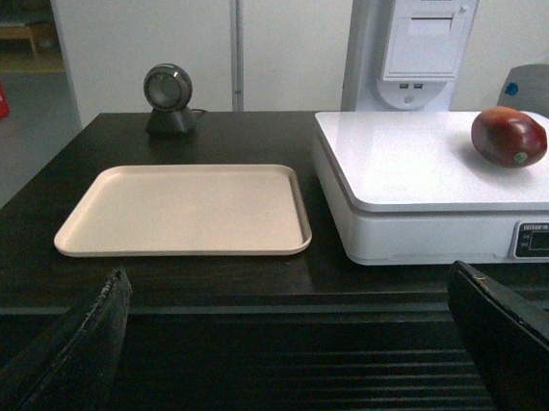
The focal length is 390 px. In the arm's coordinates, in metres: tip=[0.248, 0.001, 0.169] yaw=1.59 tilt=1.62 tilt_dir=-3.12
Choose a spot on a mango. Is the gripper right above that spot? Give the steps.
Mango: pixel (509, 137)
Spot straight below the gripper: below the picture
Error right in the picture ≈ 0.263 m
Error up in the picture ≈ 0.302 m
Picture right, in the arm's axes = (cos(yaw), sin(yaw)) = (cos(1.59), sin(1.59)) = (-0.019, 1.000)
Picture up, in the arm's axes = (-sin(yaw), cos(yaw)) = (-1.000, -0.019)
Move = error right * picture right + error up * picture up = 0.263 * (-0.019, 1.000) + 0.302 * (-1.000, -0.019) = (-0.307, 0.257) m
Target = tip + move = (0.248, 0.001) + (-0.307, 0.257) = (-0.059, 0.258) m
Length of the move = sqrt((-0.307)^2 + 0.257^2) = 0.400 m
Lined up (within 0.02 m)? 0.400 >= 0.02, so no
